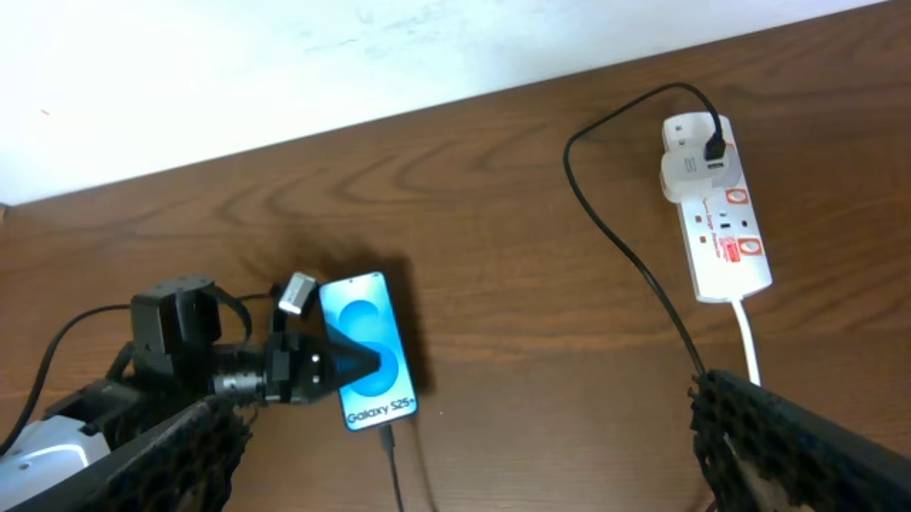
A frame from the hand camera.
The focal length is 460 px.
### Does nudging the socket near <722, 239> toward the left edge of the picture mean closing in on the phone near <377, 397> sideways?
yes

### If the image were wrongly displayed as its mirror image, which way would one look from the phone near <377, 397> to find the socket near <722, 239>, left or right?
left

